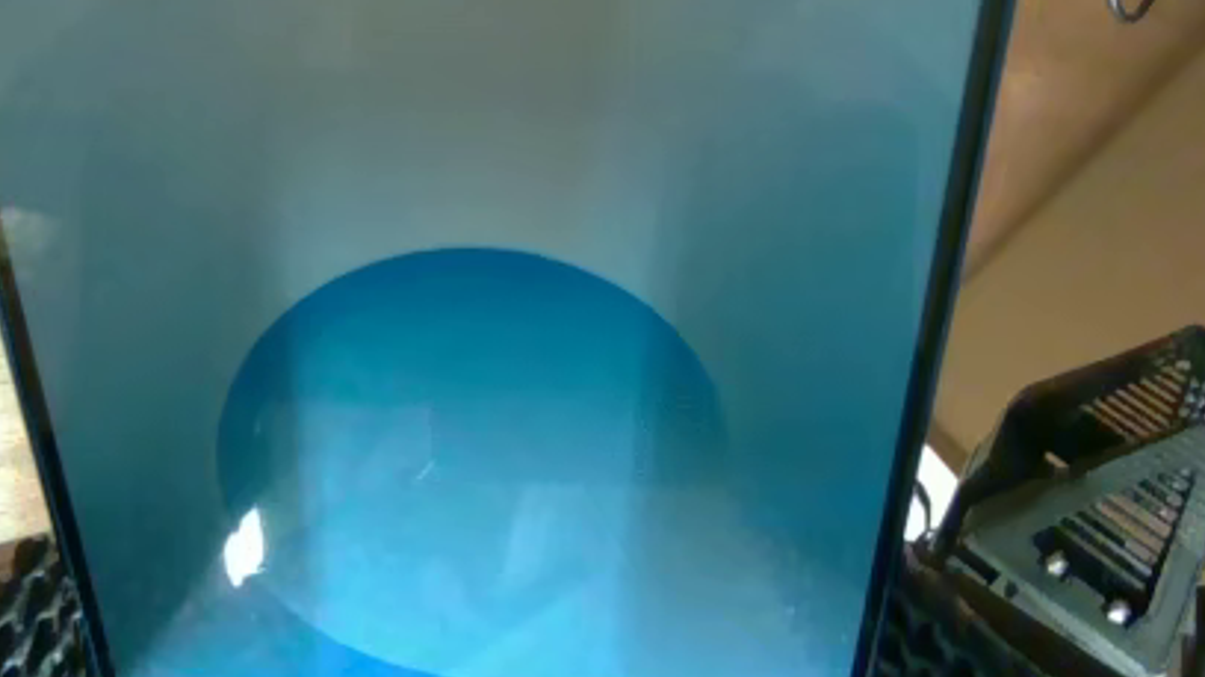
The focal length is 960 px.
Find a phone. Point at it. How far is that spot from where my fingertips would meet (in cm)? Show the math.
Where the fingertips would meet: pixel (480, 596), depth: about 9.5 cm
Phone: pixel (471, 146), depth: about 7.2 cm
Ahead = object depth - fingertip depth = 7.2 - 9.5 = -2.3 cm
Right of the fingertips: about 0.0 cm
Down from the fingertips: about -4.2 cm
Total distance = sqrt(ahead^2 + right^2 + down^2) = sqrt((-2.3)^2 + 0.0^2 + (-4.2)^2) = 4.8 cm
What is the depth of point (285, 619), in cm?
9.1
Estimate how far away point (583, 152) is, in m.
0.072
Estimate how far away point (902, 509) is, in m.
0.084
